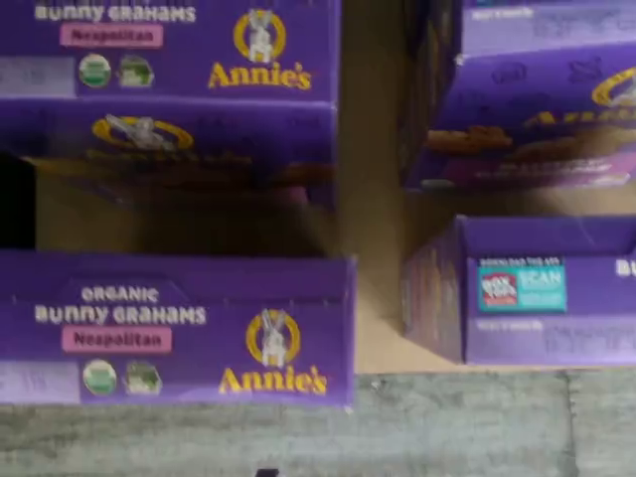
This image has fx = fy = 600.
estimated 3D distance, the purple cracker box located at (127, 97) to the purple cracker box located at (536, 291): 13.6 cm
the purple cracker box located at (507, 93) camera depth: 21.8 cm
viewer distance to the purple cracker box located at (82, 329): 17.6 cm
